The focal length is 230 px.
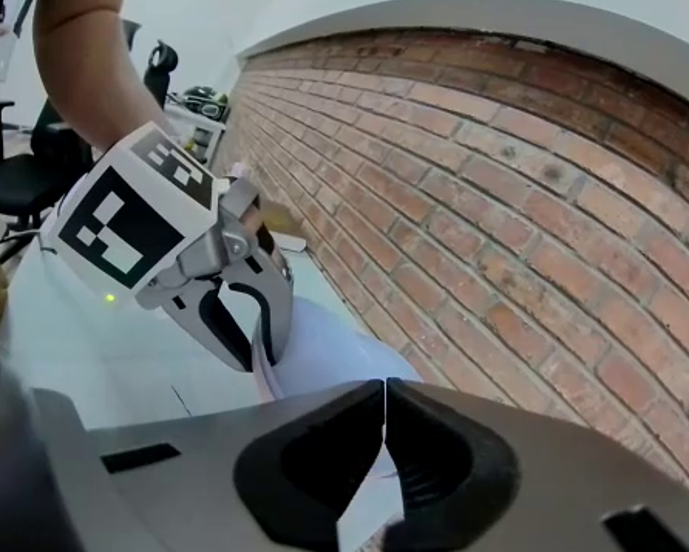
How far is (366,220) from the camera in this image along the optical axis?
1.821 ft

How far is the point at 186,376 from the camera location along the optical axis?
0.885ft

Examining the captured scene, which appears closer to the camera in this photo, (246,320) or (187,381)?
(187,381)

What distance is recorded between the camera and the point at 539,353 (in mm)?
287

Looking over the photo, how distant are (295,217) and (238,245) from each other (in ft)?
2.242

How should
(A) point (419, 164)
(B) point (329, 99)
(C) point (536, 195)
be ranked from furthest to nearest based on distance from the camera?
(B) point (329, 99), (A) point (419, 164), (C) point (536, 195)

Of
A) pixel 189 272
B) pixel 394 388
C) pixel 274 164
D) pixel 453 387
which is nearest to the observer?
pixel 394 388

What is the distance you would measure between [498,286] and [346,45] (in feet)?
3.446

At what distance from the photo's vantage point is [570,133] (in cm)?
23.7

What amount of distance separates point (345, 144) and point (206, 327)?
637 millimetres

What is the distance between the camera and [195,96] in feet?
5.554

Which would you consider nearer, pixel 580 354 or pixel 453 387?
pixel 580 354

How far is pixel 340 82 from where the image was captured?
693 mm

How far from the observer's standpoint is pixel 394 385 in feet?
0.335

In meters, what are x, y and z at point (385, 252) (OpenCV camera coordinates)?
(0.091, -0.052, 0.512)

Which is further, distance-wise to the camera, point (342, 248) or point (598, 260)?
point (342, 248)

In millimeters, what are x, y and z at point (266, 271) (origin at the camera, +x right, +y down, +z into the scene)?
(-57, -3, 170)

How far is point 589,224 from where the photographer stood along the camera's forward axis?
233 millimetres

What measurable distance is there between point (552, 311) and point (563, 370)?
0.098 m

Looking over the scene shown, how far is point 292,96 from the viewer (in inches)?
37.66

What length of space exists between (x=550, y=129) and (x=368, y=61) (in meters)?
0.644

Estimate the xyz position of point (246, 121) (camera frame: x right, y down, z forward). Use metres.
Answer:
(-0.736, -1.075, 1.438)

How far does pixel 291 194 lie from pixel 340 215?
31.0 cm
